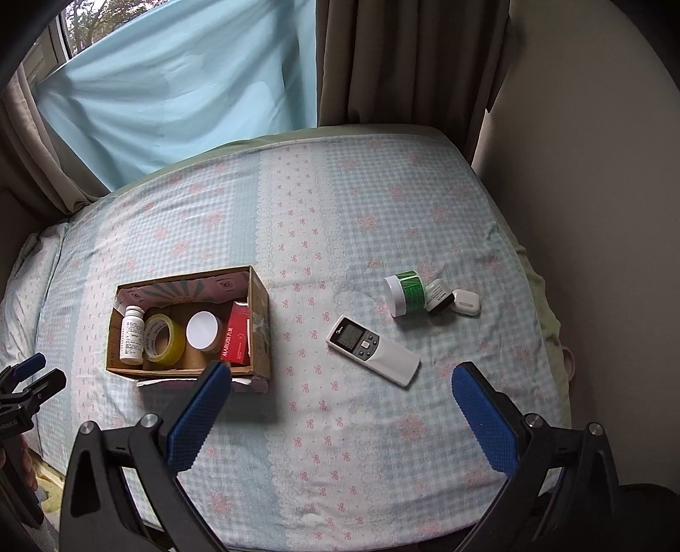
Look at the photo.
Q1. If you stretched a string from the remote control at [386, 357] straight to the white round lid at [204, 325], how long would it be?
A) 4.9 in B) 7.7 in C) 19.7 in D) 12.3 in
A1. D)

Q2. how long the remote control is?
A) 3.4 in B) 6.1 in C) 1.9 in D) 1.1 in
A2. B)

